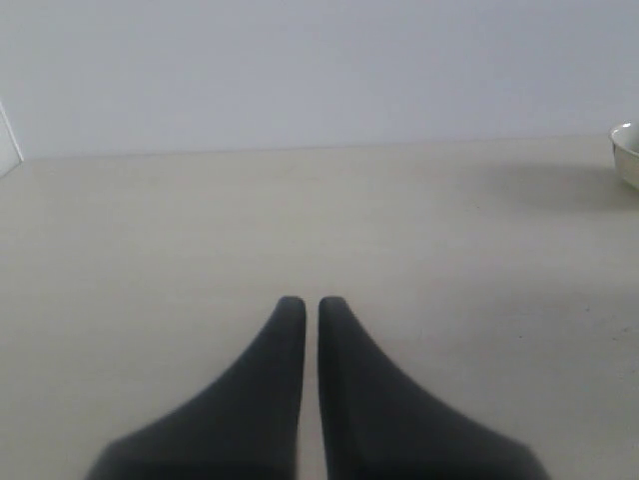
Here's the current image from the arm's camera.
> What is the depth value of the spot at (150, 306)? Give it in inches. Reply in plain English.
From where the picture was taken, the spot at (150, 306) is about 16.4 in away.
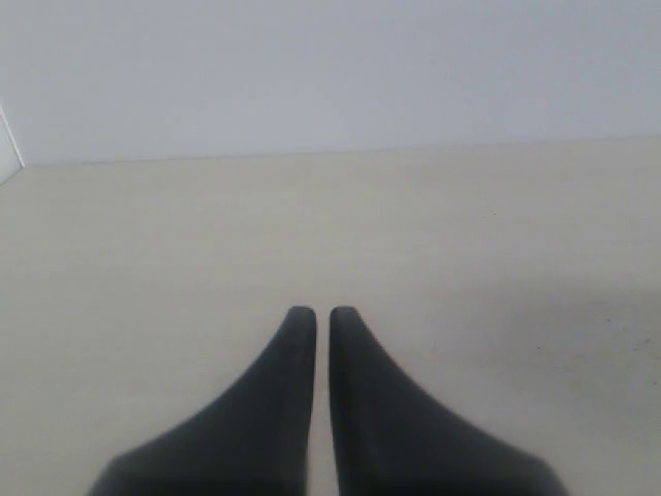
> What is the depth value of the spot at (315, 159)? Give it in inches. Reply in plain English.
From where the picture was taken, the spot at (315, 159) is about 26.1 in away.
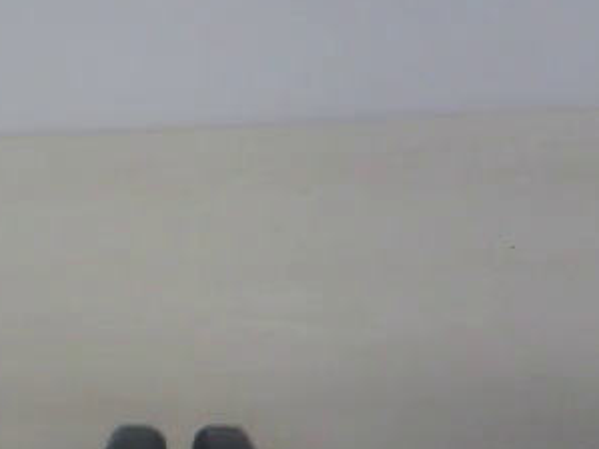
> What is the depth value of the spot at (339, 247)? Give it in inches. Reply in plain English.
From where the picture was taken, the spot at (339, 247) is about 21.0 in away.
